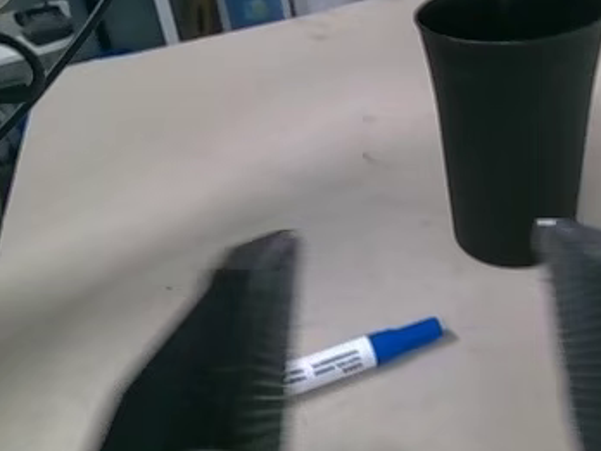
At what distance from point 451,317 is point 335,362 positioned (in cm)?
5.7

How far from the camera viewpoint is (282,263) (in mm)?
93

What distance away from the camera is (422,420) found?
24.8 cm

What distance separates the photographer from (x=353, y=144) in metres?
0.439

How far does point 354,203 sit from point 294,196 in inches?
1.53

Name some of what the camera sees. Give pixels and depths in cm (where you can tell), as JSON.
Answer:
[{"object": "blue-capped marker", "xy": [363, 351], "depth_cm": 27.0}, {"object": "cup", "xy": [512, 113]}]

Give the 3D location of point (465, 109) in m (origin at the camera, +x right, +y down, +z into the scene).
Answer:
(0.069, -0.048, 0.279)

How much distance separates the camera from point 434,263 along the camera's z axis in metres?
0.321

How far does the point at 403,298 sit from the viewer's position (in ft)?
0.999

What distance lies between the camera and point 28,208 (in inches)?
17.72

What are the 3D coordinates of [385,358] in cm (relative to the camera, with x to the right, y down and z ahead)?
(3.4, 5.3, 27.2)

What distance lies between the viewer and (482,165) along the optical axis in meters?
0.289

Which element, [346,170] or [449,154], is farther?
[346,170]

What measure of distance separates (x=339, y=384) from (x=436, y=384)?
0.038 metres

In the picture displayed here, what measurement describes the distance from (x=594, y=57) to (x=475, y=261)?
10.6cm

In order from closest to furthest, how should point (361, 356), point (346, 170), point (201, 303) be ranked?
point (201, 303)
point (361, 356)
point (346, 170)

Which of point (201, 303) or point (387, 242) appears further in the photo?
point (387, 242)

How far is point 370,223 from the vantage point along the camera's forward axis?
360 millimetres
